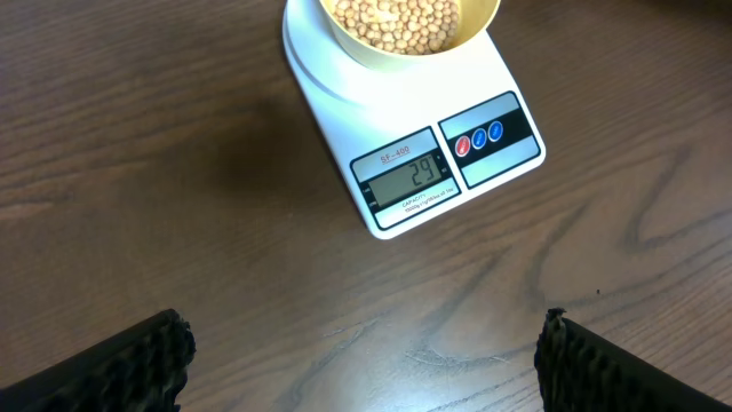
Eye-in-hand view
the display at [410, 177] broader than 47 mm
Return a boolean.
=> false
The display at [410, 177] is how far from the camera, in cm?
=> Around 27.1 cm.
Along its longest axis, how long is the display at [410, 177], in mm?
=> I'd put the display at [410, 177] at 50 mm.
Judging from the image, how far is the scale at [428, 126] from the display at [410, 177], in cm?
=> Around 4.1 cm, point to point.
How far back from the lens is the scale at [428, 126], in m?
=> Approximately 0.275 m.
